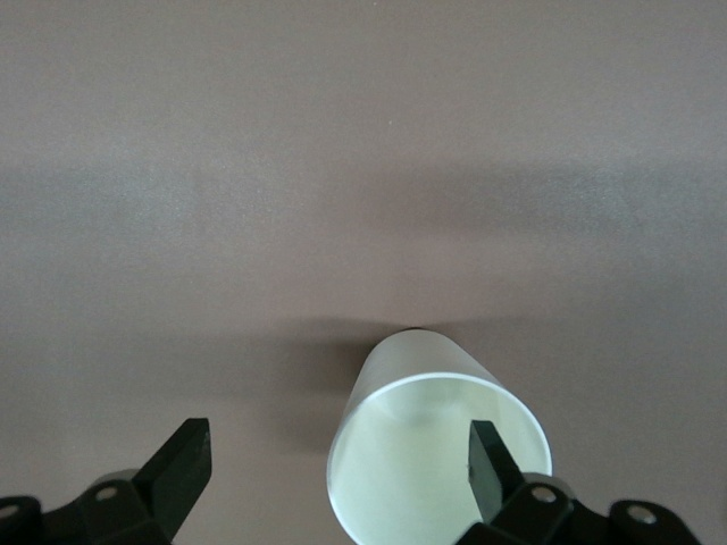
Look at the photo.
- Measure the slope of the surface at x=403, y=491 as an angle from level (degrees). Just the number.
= 87
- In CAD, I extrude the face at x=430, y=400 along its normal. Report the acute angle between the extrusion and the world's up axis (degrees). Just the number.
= 1
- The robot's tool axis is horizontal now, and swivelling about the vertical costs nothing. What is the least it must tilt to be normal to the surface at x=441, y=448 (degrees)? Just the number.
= 3
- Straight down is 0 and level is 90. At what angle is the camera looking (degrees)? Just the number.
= 10
